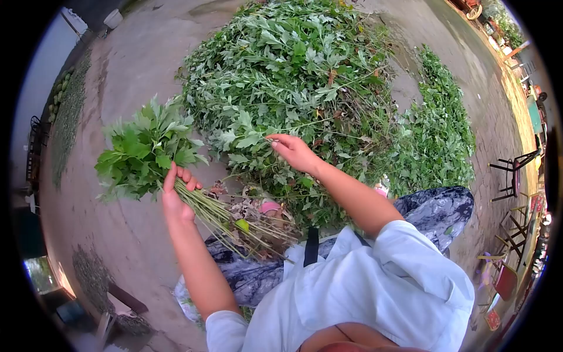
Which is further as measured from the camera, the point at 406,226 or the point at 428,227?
the point at 428,227

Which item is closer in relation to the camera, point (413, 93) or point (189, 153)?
point (189, 153)

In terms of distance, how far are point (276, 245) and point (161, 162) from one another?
303 millimetres

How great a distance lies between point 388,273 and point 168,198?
364 millimetres

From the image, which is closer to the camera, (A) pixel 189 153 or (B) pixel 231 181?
(A) pixel 189 153

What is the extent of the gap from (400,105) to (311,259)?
87.8 centimetres

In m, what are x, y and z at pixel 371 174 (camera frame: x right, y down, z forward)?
(0.348, 0.010, 0.664)

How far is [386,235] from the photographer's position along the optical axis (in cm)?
25.7

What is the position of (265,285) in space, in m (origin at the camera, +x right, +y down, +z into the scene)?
(-0.047, 0.276, 0.370)

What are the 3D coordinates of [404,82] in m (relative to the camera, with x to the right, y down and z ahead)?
(0.686, -0.515, 0.767)

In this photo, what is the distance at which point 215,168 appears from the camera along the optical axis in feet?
2.443

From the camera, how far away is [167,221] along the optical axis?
10.15 inches

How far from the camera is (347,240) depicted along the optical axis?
1.183ft

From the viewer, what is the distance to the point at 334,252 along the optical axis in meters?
0.357

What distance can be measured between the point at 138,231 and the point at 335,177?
1061 millimetres

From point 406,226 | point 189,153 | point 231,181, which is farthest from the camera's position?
point 231,181

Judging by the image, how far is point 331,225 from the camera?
29.44 inches

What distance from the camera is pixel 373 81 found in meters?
0.457

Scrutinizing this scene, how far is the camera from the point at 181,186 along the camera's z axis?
0.931 feet

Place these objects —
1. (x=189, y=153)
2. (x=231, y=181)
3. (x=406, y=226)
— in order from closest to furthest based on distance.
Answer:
(x=406, y=226)
(x=189, y=153)
(x=231, y=181)

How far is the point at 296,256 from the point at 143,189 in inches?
15.06

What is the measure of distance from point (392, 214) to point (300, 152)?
0.763 ft

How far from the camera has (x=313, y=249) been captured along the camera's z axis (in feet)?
1.332
